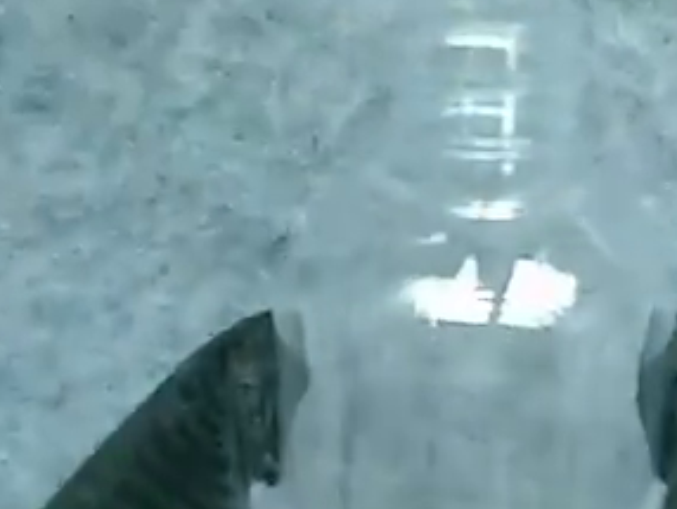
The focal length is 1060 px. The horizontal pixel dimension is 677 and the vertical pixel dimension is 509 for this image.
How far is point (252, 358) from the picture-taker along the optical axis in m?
0.120

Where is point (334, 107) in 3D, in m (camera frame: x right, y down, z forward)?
(-0.001, -0.022, 0.158)

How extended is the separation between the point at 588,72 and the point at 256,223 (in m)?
0.054

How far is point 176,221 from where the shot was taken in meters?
0.164

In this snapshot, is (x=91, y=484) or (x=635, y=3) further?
(x=635, y=3)

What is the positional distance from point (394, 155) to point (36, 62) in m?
0.053

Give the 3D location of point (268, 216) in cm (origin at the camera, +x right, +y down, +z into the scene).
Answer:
(-1.0, -0.6, 16.3)

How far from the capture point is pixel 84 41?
0.520ft

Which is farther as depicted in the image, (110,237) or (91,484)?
(110,237)

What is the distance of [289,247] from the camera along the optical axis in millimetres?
162

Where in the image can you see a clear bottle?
(479, 171)

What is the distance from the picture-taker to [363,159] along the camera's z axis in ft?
0.517

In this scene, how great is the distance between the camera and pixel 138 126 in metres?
0.161

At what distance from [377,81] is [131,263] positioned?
0.045 meters

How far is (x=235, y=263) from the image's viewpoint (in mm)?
165

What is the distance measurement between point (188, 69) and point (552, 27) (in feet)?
0.176

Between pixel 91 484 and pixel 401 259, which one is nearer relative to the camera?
pixel 91 484

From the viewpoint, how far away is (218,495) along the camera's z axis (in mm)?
100
